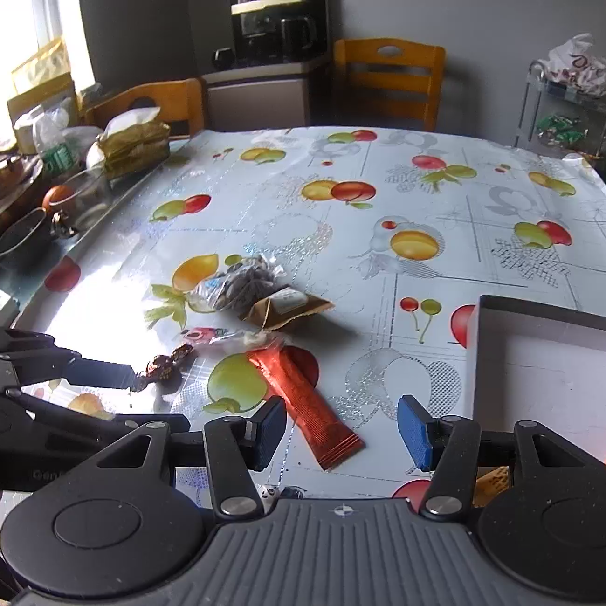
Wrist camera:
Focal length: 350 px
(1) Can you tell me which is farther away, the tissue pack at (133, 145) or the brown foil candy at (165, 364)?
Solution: the tissue pack
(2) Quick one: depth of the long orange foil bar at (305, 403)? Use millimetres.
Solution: 245 millimetres
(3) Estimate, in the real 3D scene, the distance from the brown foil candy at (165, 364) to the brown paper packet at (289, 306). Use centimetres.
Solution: 12.0 centimetres
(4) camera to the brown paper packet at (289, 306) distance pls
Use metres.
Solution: 0.280 metres
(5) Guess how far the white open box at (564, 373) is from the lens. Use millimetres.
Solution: 256 millimetres
